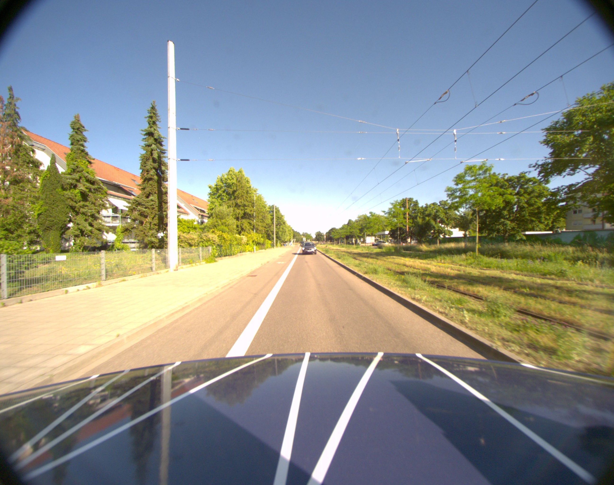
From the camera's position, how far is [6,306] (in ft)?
16.7

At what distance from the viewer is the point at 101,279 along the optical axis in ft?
24.9

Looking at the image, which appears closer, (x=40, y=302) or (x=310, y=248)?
(x=40, y=302)

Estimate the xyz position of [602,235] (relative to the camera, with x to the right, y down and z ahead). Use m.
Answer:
(29.04, -0.87, 21.29)

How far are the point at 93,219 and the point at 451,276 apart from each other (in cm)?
2295

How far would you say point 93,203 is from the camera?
15887 millimetres

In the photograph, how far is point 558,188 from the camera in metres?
14.9

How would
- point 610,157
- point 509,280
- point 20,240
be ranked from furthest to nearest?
point 20,240
point 610,157
point 509,280

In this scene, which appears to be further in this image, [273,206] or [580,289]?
[273,206]

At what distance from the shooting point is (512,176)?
2821cm

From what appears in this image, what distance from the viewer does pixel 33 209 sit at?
1411 cm

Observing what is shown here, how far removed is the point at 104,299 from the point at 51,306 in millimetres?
999

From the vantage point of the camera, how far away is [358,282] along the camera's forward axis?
28.6 feet

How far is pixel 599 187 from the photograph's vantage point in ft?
41.9

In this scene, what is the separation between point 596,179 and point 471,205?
7563mm

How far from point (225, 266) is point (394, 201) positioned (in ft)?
65.2

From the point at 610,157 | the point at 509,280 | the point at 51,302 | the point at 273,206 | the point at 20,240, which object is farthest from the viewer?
the point at 273,206

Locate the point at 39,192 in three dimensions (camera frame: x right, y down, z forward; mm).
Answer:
(-18095, -3530, 14527)

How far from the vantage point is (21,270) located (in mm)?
5809

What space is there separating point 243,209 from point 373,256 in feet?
60.7

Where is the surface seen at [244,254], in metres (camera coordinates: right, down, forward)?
(-7.75, 1.12, 26.22)

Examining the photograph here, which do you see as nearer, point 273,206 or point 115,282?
point 115,282

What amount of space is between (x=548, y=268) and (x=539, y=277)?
147 centimetres
